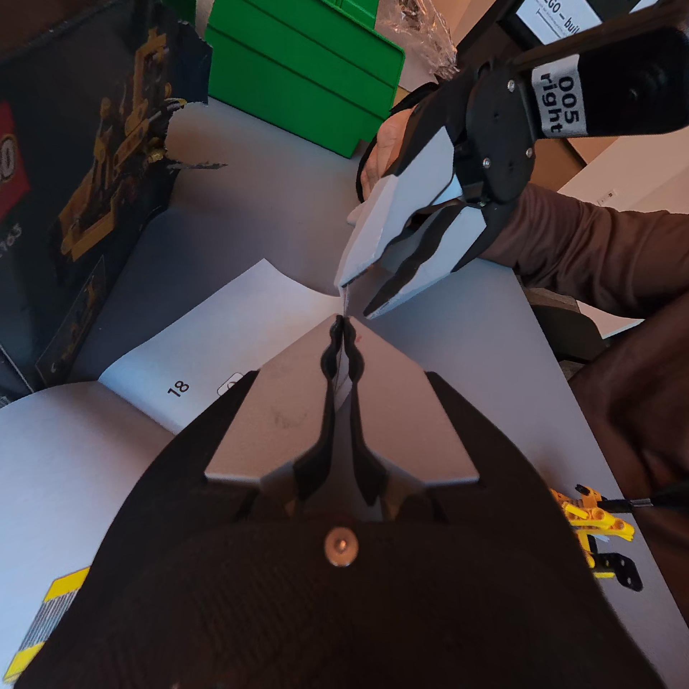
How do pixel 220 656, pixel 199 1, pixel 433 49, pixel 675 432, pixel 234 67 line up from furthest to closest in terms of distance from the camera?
pixel 433 49
pixel 675 432
pixel 234 67
pixel 199 1
pixel 220 656

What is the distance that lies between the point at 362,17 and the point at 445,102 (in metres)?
0.350

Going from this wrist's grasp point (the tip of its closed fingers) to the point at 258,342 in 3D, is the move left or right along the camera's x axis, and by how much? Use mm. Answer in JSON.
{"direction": "left", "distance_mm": 51}

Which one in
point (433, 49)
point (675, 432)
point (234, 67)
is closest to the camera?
point (234, 67)

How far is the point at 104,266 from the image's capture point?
0.129 meters

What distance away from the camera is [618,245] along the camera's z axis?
344 mm

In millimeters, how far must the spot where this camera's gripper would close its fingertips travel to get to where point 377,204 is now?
62

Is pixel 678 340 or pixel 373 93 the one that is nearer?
pixel 373 93

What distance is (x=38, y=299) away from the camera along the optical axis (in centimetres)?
8.4

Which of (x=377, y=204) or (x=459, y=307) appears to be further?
(x=459, y=307)

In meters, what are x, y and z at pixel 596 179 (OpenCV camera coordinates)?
(2.010, -1.310, 2.302)

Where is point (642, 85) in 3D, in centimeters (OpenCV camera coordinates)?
(12.8, -11.1, 12.4)

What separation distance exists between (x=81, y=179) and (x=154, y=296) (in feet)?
0.274

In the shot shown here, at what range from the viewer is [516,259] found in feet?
1.141

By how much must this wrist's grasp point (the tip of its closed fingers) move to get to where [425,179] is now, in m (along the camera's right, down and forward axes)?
(0.045, -0.075, 0.006)

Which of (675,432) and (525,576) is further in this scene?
(675,432)

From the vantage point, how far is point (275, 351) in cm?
17.3

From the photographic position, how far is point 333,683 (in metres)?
0.037

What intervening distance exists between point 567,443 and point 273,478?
0.923ft

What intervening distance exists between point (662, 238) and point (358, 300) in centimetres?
36.7

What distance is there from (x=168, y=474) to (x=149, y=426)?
0.261 feet

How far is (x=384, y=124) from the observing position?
202 mm

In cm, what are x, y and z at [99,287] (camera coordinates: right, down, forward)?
(-11.2, -2.6, 13.2)

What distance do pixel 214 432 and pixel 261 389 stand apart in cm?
1.8

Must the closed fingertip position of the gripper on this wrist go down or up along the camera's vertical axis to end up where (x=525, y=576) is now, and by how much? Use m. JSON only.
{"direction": "down", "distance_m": 0.052}

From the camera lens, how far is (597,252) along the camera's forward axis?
1.173ft

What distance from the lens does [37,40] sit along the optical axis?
0.054 meters
